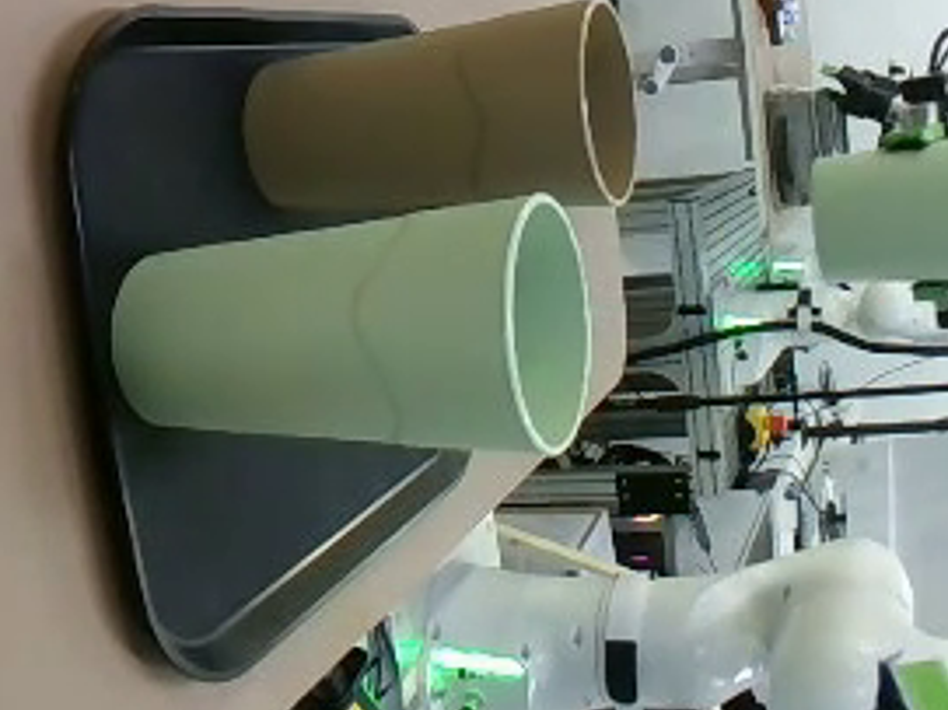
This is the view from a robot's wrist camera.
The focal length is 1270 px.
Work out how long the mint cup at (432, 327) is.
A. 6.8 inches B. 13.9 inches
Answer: A. 6.8 inches
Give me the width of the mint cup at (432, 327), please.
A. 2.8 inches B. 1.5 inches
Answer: A. 2.8 inches
